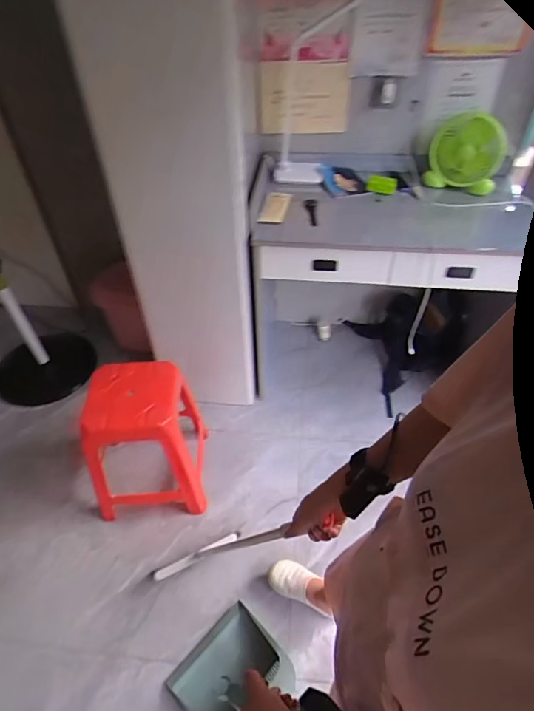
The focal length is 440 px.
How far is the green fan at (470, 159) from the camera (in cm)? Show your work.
Endpoints: (427, 154), (507, 153)
True size: about 24.3 cm
Apparent size = sqrt((507 - 427)^2 + (154 - 153)^2) = 80 px
Depth = focal length * true size / apparent size = 440 * 24.3 / 80 = 133.7 cm
